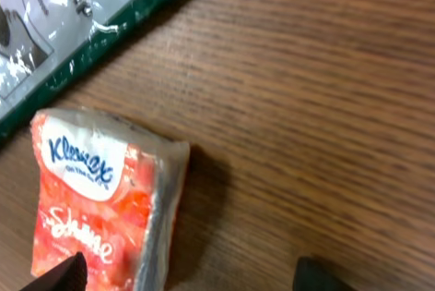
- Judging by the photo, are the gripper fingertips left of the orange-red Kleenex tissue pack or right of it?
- Right.
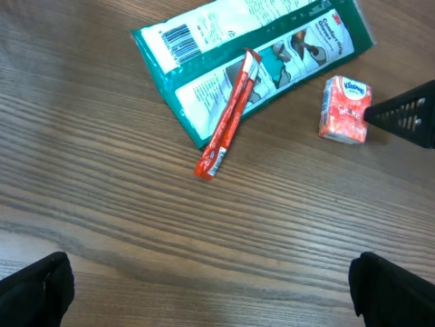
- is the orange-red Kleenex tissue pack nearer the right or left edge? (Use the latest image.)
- Right.
